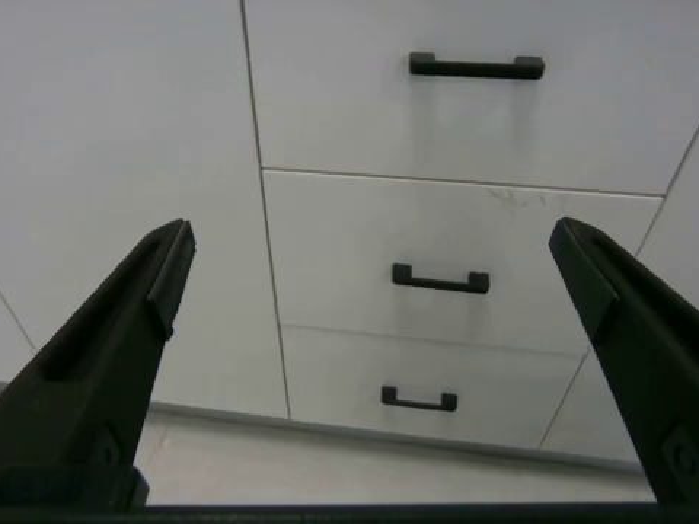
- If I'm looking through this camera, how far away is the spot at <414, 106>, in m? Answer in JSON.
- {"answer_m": 0.419}
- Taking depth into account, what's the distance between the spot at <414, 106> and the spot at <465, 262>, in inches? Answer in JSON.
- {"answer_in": 7.0}
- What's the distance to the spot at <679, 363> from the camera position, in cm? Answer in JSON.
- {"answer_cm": 8.3}
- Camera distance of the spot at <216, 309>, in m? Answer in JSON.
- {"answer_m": 0.600}
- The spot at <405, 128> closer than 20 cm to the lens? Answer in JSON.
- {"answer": false}
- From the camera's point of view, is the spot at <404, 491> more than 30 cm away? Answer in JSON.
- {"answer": true}
